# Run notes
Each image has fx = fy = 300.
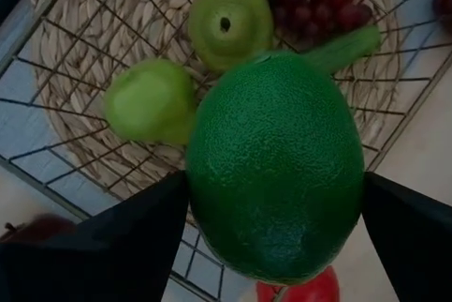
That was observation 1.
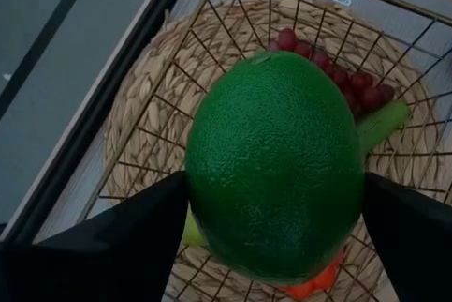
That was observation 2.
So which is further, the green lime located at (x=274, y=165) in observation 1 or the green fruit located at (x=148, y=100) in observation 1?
The green fruit is further.
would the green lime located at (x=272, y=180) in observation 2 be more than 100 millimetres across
no
